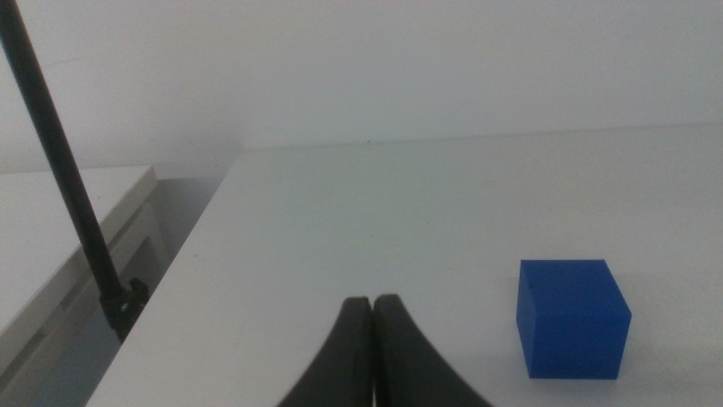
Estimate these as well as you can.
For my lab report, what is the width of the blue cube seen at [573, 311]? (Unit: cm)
About 6.7 centimeters, judging by the image.
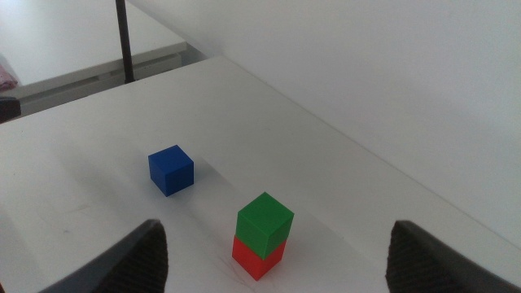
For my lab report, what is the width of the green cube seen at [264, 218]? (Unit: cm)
About 6.8 centimeters, judging by the image.
